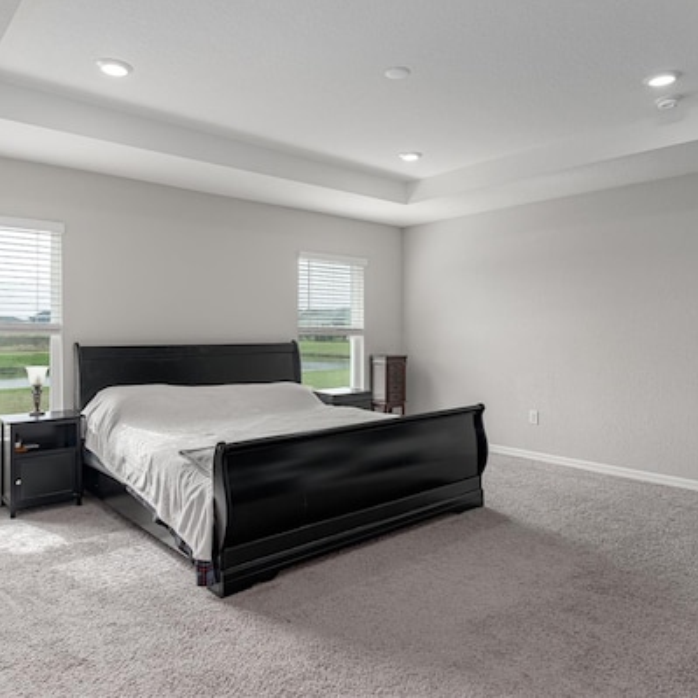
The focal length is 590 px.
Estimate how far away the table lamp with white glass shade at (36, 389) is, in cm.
409.4
